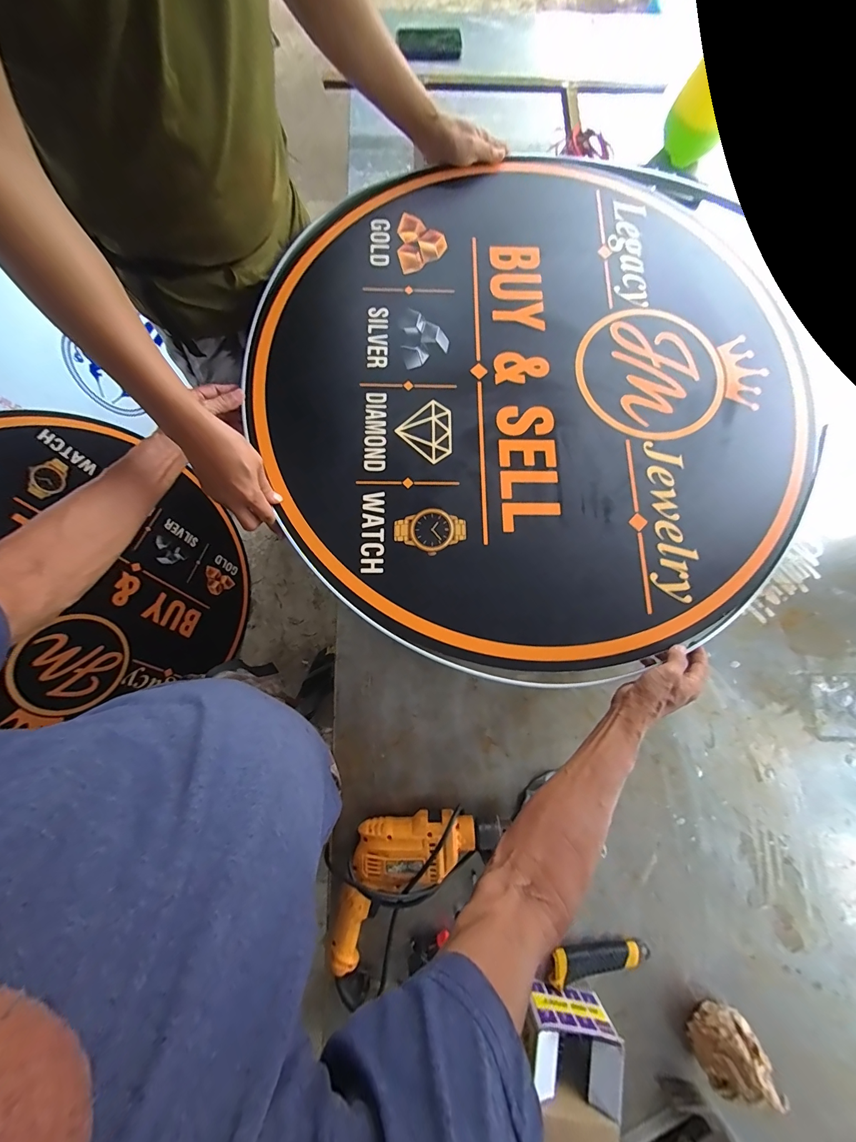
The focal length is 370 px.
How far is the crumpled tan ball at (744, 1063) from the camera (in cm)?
51.2
